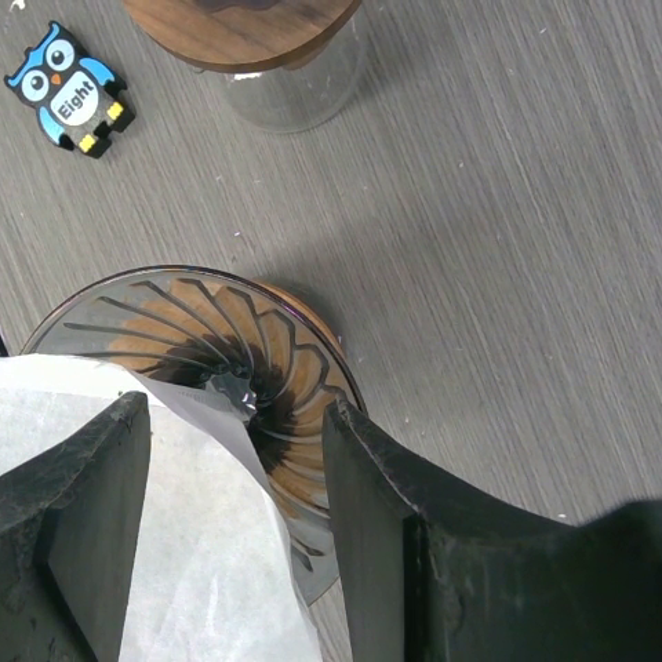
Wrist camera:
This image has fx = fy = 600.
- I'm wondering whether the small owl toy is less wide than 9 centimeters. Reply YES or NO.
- YES.
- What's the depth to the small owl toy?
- 34.6 centimeters.
